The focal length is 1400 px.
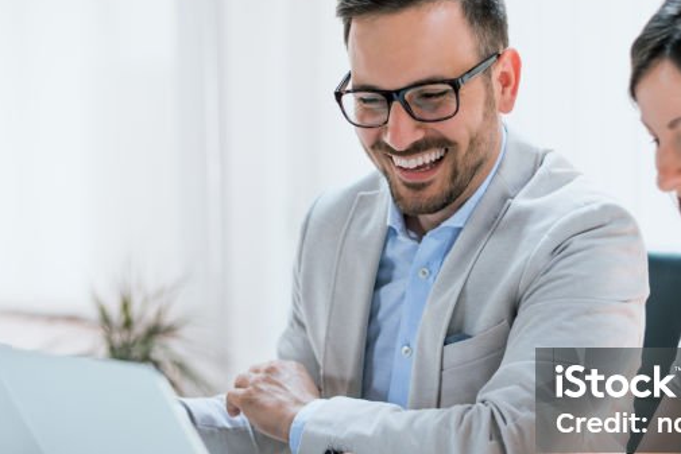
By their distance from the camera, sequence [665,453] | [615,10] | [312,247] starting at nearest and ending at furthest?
1. [665,453]
2. [312,247]
3. [615,10]

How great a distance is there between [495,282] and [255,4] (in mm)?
3151

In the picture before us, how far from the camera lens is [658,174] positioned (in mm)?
1593

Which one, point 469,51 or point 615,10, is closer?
point 469,51

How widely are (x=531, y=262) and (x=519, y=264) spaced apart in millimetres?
25

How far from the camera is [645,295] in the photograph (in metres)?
2.13

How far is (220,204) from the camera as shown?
203 inches

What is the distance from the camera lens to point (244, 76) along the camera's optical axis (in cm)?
511

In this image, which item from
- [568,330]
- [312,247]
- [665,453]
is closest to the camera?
[665,453]

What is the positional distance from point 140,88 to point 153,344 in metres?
0.99

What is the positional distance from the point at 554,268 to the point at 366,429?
0.38 metres

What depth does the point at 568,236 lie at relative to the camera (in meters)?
2.12

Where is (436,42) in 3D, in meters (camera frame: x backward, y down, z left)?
(-2.20, -0.29, -0.15)

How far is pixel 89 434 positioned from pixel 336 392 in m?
1.10

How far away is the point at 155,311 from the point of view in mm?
5241

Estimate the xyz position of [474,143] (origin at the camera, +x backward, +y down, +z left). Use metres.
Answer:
(-2.25, -0.14, -0.22)

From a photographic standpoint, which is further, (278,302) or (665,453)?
(278,302)

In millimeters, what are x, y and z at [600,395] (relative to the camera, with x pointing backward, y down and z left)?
(-2099, 256, -395)

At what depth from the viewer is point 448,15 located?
221 cm

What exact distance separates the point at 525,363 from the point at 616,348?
0.51 ft

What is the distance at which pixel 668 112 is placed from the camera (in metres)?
1.55

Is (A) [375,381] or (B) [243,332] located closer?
(A) [375,381]

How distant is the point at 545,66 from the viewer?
3974mm
